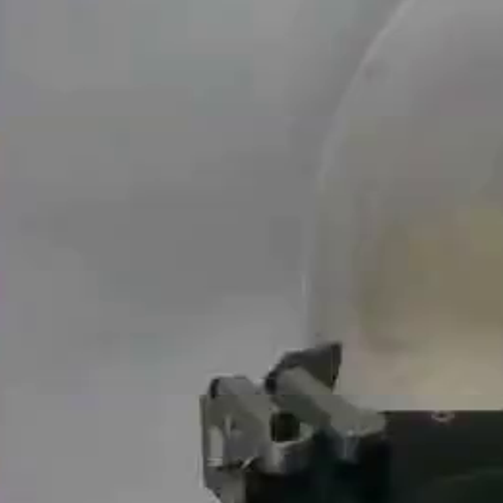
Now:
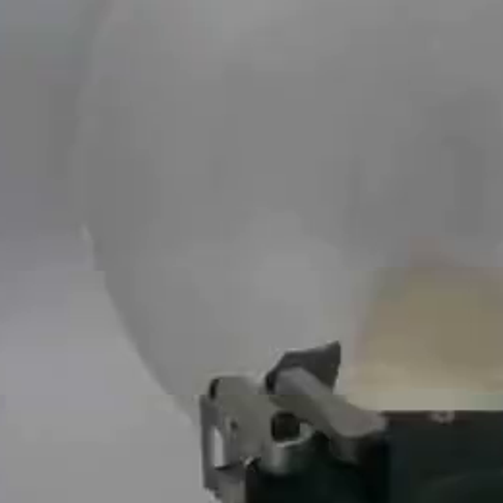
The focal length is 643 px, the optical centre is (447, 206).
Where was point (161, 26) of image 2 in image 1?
[382, 130]
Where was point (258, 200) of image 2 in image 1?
[476, 316]
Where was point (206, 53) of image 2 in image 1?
[427, 158]
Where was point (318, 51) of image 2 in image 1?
out of view
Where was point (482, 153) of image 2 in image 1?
out of view
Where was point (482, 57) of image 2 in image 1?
out of view
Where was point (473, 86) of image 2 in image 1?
out of view
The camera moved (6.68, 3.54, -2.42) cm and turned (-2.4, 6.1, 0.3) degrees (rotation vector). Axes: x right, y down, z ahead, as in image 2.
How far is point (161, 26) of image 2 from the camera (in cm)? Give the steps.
In image 1: (382, 130)
Lens distortion: small
Without the rotation = (382, 130) rotated by (2.4, -6.1, -0.3) degrees = (311, 102)
Shift in x = 311 - 161 = 150 px
Pixels from centre = 311 - 447 = -136 px
Depth = (focal length × move right - pixels from centre × move ahead) / shift = (643 × 6.68 - (-136) × (-2.42)) / 150 = (4295.24 - 329.12) / 150 = 3966.12 / 150 = 26.4 cm
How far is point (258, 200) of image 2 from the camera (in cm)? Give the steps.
In image 1: (476, 316)
Lens distortion: small
Without the rotation = (476, 316) rotated by (2.4, -6.1, -0.3) degrees = (408, 289)
Shift in x = 408 - 258 = 150 px
Pixels from centre = 408 - 447 = -39 px
Depth = (focal length × move right - pixels from centre × move ahead) / shift = (643 × 6.68 - (-39) × (-2.42)) / 150 = (4295.24 - 94.38) / 150 = 4200.86 / 150 = 28.0 cm
